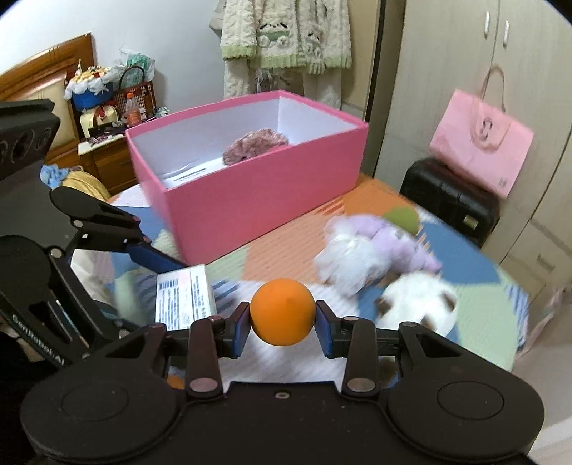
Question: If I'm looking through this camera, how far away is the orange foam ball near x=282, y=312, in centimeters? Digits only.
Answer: 12.1

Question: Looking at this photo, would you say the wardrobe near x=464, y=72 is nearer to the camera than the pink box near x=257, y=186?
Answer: No.

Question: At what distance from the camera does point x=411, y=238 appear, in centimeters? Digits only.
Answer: 25.1

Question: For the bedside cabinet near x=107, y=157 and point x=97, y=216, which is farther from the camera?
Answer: bedside cabinet near x=107, y=157

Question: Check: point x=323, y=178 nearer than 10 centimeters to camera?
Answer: No.

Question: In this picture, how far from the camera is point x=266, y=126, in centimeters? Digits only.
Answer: 46.0

